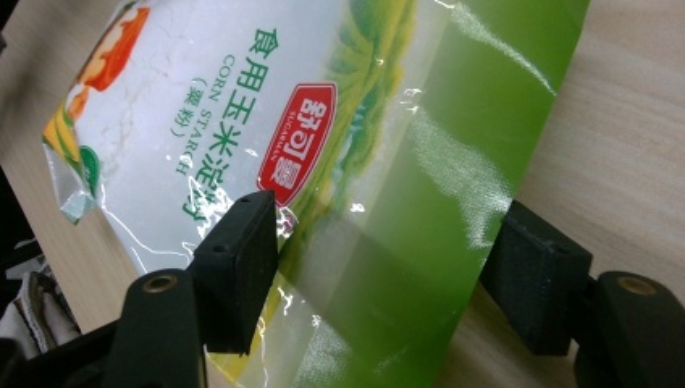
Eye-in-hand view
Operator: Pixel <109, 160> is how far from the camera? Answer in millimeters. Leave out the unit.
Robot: 145
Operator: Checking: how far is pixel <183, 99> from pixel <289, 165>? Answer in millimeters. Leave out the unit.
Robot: 56
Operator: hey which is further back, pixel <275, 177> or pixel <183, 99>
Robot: pixel <183, 99>
